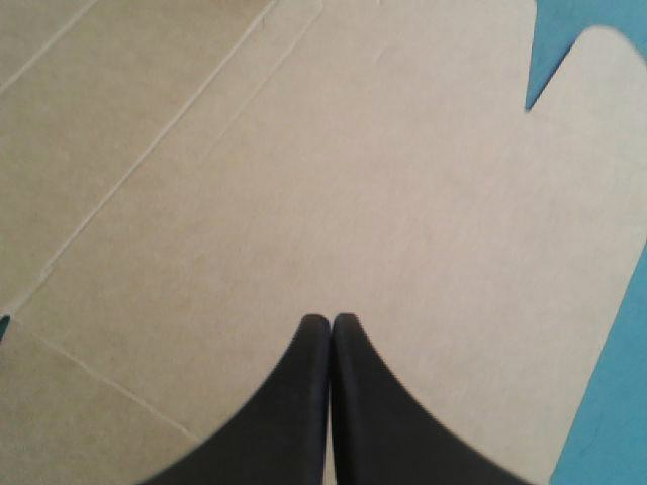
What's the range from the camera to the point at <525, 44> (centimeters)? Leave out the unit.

35.4

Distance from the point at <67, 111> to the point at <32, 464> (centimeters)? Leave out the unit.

19.5

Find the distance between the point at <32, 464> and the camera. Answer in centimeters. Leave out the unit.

24.4

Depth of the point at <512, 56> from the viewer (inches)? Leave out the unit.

13.8

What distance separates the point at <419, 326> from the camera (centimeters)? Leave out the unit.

28.3

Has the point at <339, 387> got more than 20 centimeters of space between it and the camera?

no

